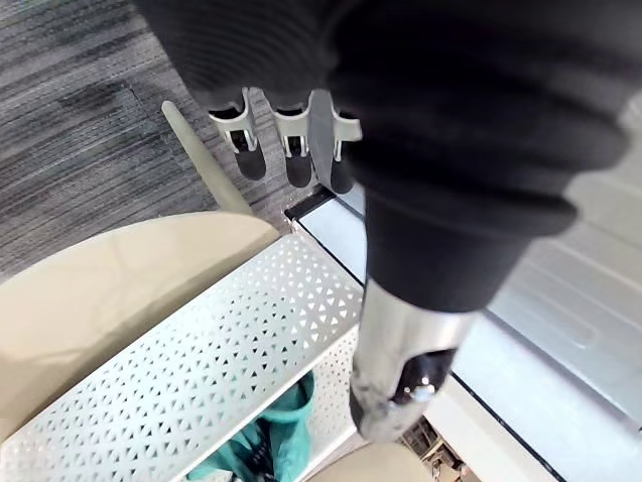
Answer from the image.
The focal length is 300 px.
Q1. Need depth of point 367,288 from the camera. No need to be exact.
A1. 3 in

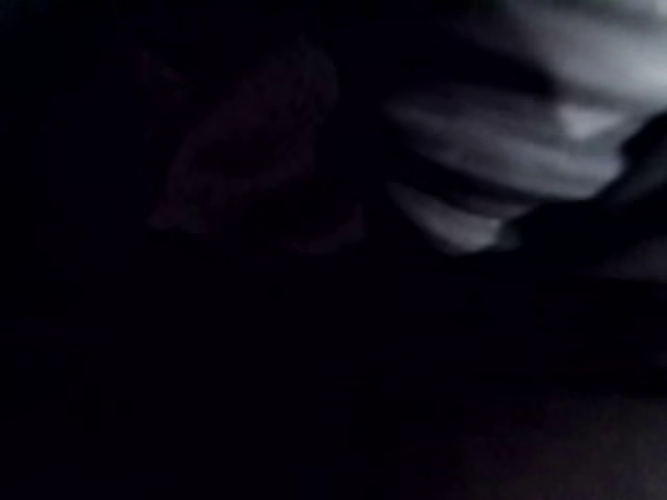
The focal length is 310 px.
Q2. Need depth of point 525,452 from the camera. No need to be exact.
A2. 2 in

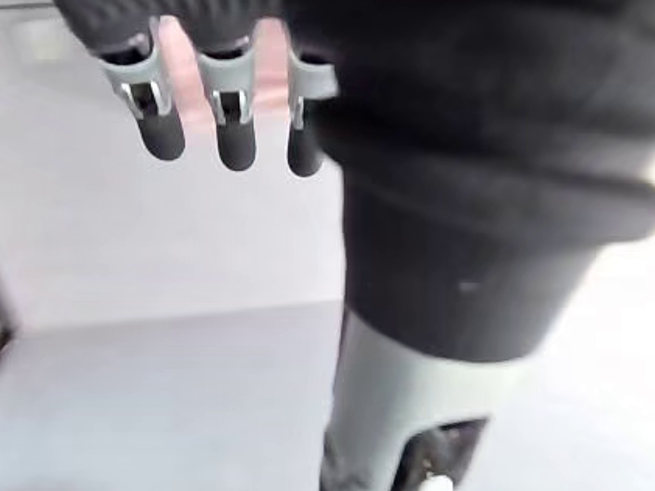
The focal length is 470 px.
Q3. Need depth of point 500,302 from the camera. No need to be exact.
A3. 3 in

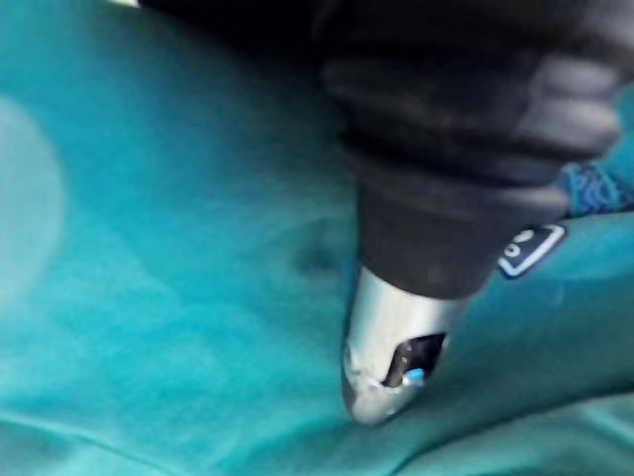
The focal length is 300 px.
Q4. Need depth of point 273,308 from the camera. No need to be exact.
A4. 3 in

